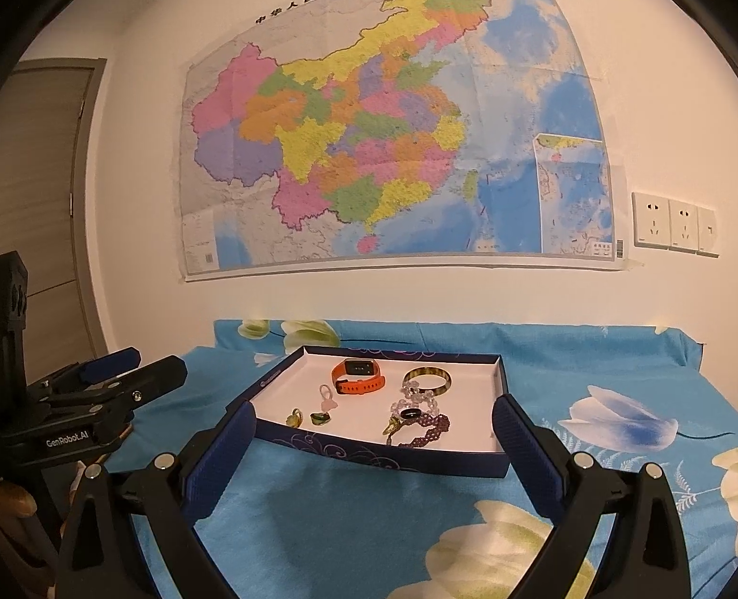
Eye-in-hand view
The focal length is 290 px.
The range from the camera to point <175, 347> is 74.2 cm.
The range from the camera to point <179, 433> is 27.6 cm.
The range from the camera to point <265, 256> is 54.6 cm.
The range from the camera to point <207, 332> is 66.4 cm.
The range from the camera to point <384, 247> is 46.5 cm.
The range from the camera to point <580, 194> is 33.8 cm.
